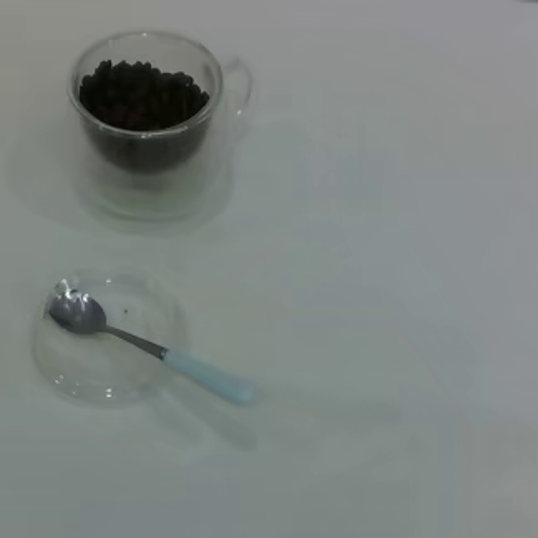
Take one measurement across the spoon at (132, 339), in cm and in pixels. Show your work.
Real size ≈ 13.1 cm
Opposite edges: (50, 298), (253, 400)
Size in pixels = √((253 - 50)² + (400 - 298)²) = 227 px
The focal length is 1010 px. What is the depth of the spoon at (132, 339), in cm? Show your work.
Depth = focal length · real size / size in pixels = 1010 · 13.1 / 227 = 58.3 cm
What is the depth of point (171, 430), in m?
0.54
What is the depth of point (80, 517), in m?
0.51
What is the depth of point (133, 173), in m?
0.59
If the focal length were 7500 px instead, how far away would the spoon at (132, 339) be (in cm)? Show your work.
Depth = focal length · real size / size in pixels = 7500 · 13.1 / 227 = 432.8 cm
